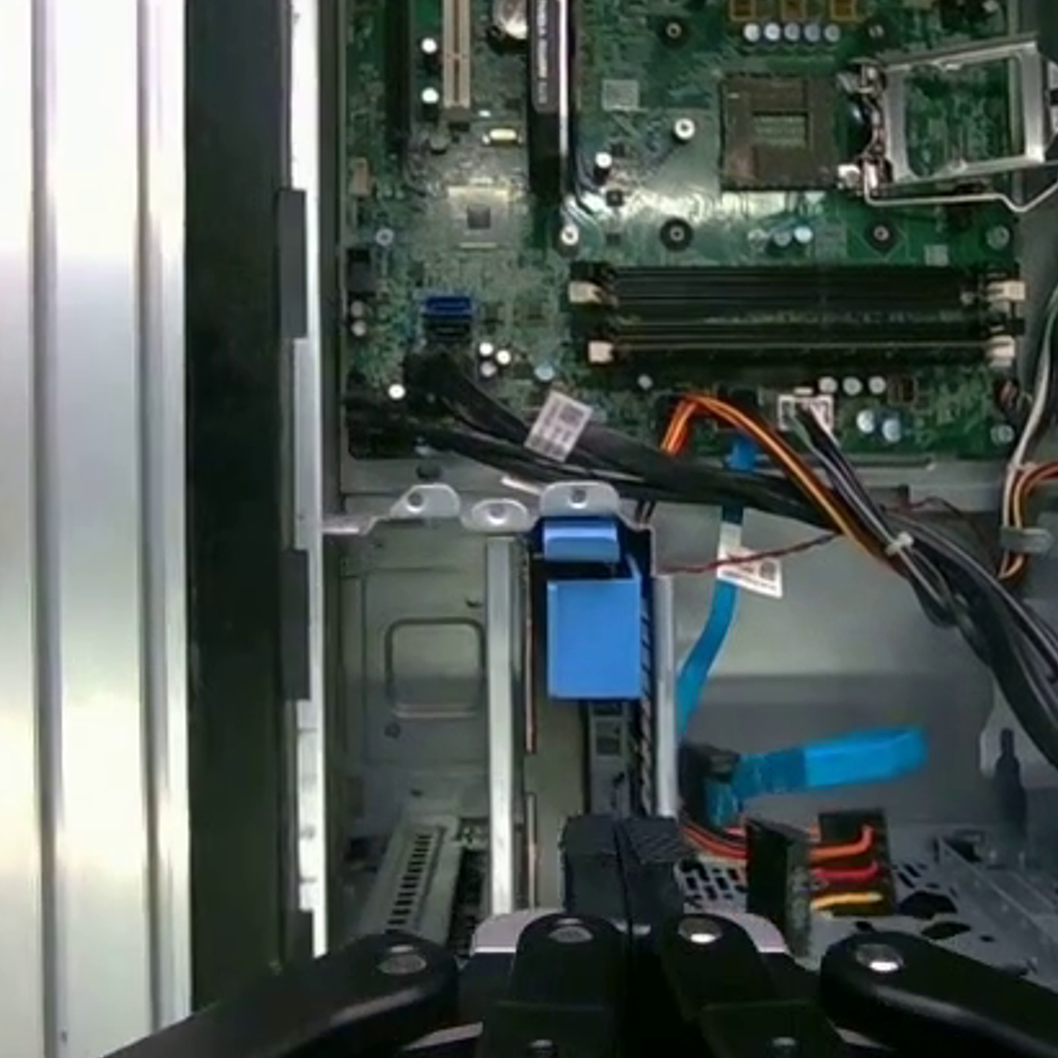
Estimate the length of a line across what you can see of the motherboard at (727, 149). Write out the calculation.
Physical size ~ 24.1 cm
Endpoints: (346, 144), (1019, 153)
Size in pixels = sqrt((1019 - 346)**2 + (153 - 144)**2) = 673 px
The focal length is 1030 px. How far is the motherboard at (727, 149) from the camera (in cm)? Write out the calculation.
Distance = focal length * physical size / size in pixels = 1030 * 24.1 / 673 = 36.9 cm
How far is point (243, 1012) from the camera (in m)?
0.099
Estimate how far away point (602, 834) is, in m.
0.153
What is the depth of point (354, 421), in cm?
34.2
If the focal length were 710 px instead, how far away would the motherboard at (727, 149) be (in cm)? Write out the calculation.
Distance = focal length * physical size / size in pixels = 710 * 24.1 / 673 = 25.4 cm
